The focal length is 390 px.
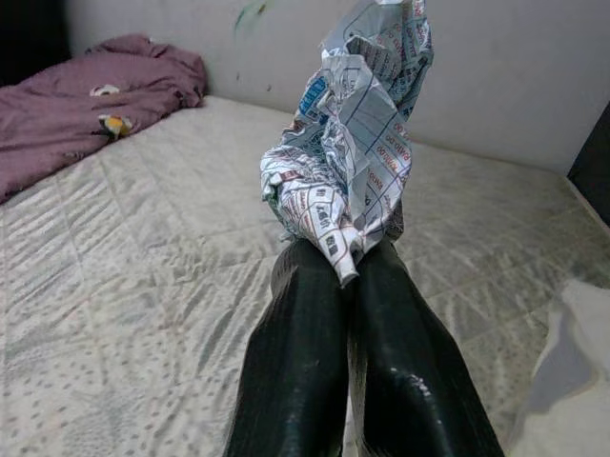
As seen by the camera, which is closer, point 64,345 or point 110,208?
point 64,345

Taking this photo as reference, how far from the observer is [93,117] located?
968 mm

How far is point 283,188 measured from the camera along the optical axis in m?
0.10

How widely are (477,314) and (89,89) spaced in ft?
3.81

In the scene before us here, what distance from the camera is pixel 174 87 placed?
1.18m

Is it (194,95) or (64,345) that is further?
(194,95)

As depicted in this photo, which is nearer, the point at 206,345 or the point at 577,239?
the point at 206,345

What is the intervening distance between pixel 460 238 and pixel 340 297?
823mm

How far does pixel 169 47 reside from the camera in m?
1.27

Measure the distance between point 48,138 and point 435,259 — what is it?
35.04 inches

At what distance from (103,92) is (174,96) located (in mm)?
197

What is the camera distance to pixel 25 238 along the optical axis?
646 mm

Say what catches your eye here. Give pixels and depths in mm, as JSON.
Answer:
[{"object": "crumpled printed paper wad", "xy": [355, 144], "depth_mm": 89}]

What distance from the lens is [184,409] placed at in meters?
0.45

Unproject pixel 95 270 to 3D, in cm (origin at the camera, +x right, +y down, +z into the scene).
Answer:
(-33.1, 7.0, 60.6)

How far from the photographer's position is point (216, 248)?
26.98 inches

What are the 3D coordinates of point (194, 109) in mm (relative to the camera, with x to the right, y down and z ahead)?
(-346, -365, 1201)

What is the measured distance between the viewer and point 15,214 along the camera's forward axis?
69.4 centimetres
